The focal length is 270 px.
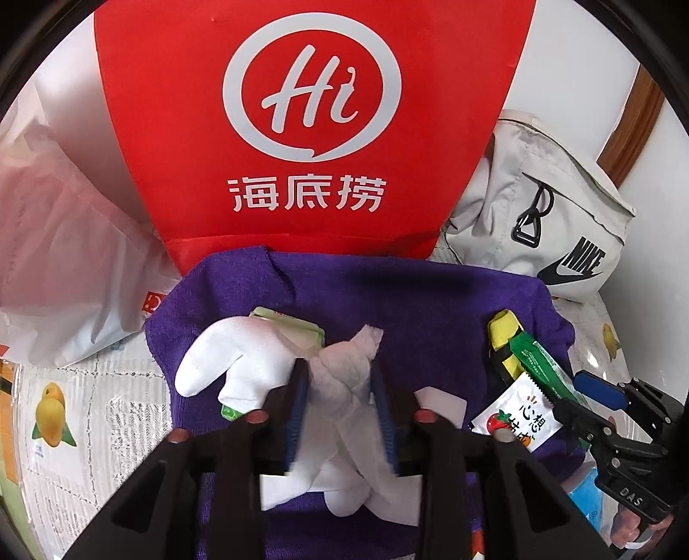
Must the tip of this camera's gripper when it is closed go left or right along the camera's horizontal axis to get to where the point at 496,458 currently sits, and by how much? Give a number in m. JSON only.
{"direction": "right", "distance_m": 0.043}

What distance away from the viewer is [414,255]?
0.707ft

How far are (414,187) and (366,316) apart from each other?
0.107 m

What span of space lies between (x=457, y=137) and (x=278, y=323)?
16.0 cm

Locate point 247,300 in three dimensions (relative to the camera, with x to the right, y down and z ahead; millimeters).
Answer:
(-67, 1, 183)

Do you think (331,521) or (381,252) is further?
(381,252)

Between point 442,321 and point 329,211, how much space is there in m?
0.134

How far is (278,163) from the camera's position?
0.129m

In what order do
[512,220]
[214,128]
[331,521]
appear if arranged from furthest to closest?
[512,220] → [331,521] → [214,128]

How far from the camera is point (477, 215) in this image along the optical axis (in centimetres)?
22.6

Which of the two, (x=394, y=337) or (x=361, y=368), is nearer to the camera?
(x=361, y=368)

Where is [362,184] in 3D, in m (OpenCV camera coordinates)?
(0.013, -0.069, 0.149)

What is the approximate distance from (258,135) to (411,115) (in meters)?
0.079

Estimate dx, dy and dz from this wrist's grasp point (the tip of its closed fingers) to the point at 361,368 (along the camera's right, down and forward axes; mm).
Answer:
(10, -2, -9)

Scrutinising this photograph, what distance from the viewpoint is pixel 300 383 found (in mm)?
98

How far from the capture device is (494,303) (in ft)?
0.748

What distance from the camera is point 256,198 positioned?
0.486ft

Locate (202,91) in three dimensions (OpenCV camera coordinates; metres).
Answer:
(-0.064, -0.097, 0.082)

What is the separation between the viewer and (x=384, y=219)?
17.7 centimetres

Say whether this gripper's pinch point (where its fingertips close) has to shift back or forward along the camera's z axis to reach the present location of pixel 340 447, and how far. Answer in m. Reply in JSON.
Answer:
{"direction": "back", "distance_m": 0.019}

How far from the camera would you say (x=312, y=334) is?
0.170m

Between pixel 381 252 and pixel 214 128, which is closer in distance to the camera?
pixel 214 128

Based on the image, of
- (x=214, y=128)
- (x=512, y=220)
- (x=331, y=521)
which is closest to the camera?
(x=214, y=128)

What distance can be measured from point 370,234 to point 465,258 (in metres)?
0.131

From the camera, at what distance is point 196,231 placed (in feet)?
0.540

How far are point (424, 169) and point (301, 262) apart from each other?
0.354ft

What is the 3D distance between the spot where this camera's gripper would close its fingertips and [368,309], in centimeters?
9.2
